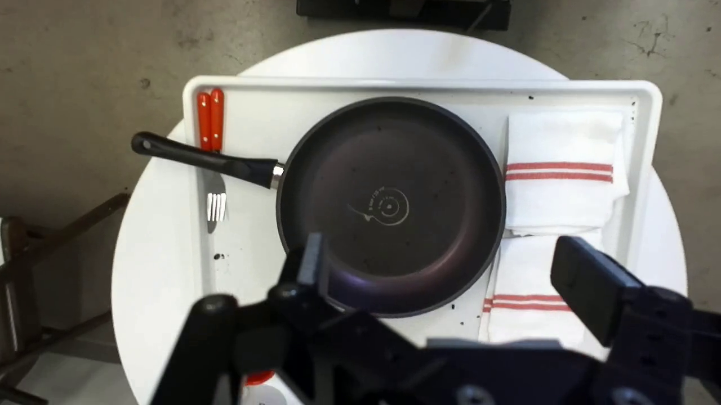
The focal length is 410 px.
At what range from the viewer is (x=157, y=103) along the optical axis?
1.544m

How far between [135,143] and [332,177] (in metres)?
0.290

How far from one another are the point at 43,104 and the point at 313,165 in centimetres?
153.4

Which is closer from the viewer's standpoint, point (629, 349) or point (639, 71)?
point (629, 349)

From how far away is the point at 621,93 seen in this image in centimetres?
56.9

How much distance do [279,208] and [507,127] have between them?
343 millimetres

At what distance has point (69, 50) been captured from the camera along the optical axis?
60.20 inches

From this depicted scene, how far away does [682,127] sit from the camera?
51.75 inches

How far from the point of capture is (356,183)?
0.613 meters

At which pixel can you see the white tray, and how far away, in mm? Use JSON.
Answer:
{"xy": [394, 84], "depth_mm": 596}

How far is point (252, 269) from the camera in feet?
2.156

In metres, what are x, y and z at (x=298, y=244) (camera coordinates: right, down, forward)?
(-0.094, 0.059, 0.610)

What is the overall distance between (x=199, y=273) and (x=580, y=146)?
600mm

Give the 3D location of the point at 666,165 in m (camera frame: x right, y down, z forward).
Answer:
(0.989, -0.128, 1.344)

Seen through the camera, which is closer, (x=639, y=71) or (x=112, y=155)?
(x=639, y=71)

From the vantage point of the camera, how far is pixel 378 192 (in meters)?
0.614

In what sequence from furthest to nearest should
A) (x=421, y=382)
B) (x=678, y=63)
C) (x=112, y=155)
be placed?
(x=112, y=155) → (x=678, y=63) → (x=421, y=382)

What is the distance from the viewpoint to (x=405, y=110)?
0.581 metres
